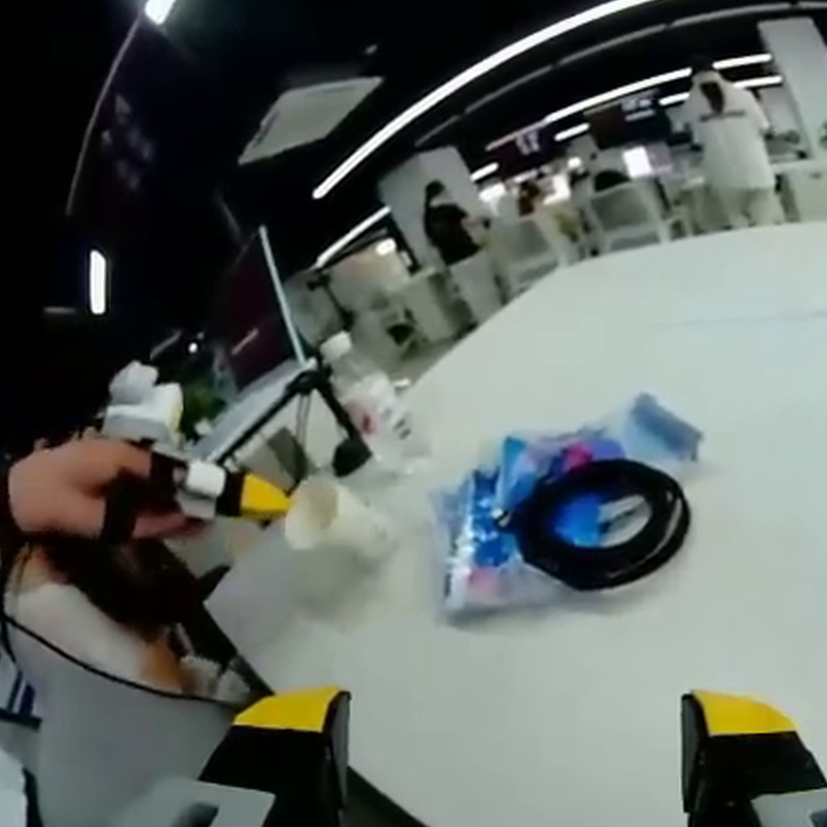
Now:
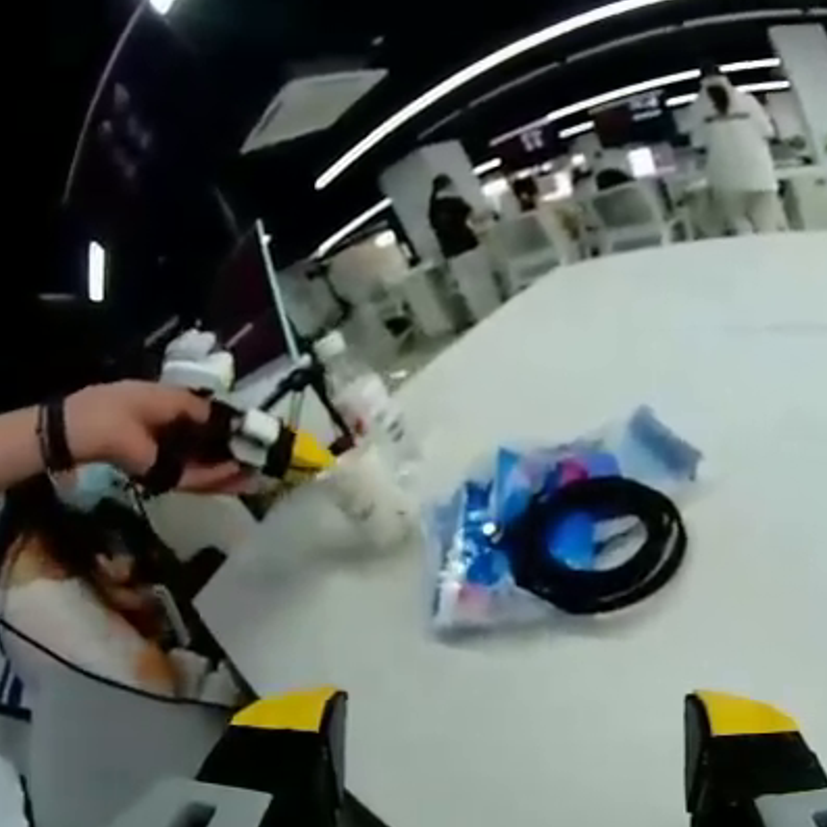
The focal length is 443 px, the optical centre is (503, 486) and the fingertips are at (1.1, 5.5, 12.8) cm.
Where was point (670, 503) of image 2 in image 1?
[673, 482]
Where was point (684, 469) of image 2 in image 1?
[686, 450]
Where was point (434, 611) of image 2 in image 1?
[446, 594]
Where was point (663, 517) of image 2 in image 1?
[667, 495]
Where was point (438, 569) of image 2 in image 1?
[448, 556]
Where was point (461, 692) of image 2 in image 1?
[471, 673]
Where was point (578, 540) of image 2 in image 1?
[584, 520]
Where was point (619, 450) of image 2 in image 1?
[622, 436]
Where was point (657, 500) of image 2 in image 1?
[661, 480]
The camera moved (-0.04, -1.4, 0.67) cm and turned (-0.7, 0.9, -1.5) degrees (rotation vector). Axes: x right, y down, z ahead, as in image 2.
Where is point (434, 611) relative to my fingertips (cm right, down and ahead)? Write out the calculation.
In image 1: (446, 594)
Lens distortion: small
Corrected for the turn = (446, 594) rotated by (0.7, -0.9, 1.5) degrees = (436, 587)
Parallax in y = 587 - 611 = -24 px
Pixels from centre = 587 - 486 = 101 px
Depth = (focal length × move down - pixels from centre × move ahead) / parallax = (443 × (-1.4) - 101 × 0.67) / (-24) = (-620.2 - 67.67) / (-24) = -687.87 / (-24) = 28.7 cm
Right of the camera ≈ -4.7 cm
Down from the camera ≈ 8.4 cm
From the fingertips = (right, down, depth) - fingertips = (-4.7, 8.4, 28.7) - (1.1, 5.5, 12.8) = (-5.8, 2.9, 15.9) cm
Is that point where the fingertips would close? no
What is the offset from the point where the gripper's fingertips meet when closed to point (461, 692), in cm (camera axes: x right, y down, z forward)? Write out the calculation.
In image 1: (471, 673)
Lens distortion: too large to triangulate
Estimated depth ≈ 24.3 cm
Right of the camera ≈ -2.5 cm
Down from the camera ≈ 12.3 cm
From the fingertips = (right, down, depth) - fingertips = (-2.5, 12.3, 24.3) - (1.1, 5.5, 12.8) = (-3.6, 6.8, 11.5) cm
Is that point where the fingertips would close? no
